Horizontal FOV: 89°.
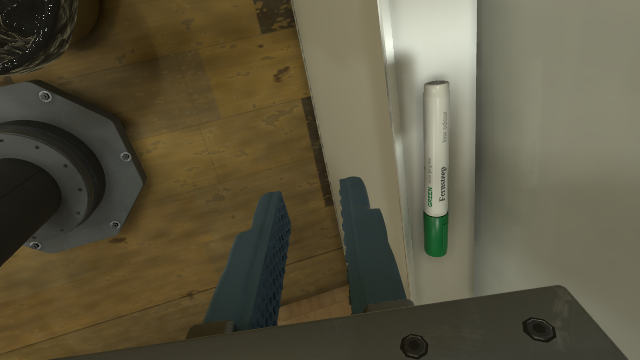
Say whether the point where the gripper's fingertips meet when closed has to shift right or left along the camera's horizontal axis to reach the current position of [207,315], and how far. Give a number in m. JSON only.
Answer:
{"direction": "left", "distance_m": 0.029}

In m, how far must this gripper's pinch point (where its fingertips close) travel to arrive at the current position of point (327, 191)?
0.958

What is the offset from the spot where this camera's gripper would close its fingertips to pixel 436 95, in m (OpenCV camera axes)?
(0.078, -0.065, 0.057)

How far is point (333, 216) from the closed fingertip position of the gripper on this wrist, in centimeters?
101.1

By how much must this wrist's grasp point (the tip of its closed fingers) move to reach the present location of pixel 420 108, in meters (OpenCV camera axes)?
(0.073, -0.061, 0.076)

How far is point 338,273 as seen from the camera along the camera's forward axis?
1266mm

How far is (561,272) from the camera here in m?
0.202

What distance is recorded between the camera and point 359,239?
0.106 metres

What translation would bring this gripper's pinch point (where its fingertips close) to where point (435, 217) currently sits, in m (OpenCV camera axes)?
(0.091, 0.018, 0.097)

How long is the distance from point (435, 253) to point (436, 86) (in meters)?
0.132

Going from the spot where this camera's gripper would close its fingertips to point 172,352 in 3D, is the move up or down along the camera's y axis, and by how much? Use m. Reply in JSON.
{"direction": "down", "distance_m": 0.025}

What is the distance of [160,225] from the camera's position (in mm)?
1028

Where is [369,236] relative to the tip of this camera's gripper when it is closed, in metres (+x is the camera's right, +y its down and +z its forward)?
(0.019, 0.008, -0.048)

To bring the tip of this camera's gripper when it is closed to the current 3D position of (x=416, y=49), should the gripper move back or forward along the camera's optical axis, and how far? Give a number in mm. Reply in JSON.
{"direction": "forward", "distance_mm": 59}

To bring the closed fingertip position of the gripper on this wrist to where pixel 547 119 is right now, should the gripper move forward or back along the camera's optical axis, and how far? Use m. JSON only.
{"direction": "forward", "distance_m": 0.027}

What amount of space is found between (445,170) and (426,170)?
0.013 meters

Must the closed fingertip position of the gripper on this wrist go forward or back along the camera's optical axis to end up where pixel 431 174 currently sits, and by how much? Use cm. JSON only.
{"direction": "forward", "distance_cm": 8.3}

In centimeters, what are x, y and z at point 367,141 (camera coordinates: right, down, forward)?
(8.0, -6.5, 55.3)

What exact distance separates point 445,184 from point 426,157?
0.025 meters

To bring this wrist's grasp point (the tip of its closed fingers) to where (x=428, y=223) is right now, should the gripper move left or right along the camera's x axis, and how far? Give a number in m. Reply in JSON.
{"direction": "right", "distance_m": 0.087}
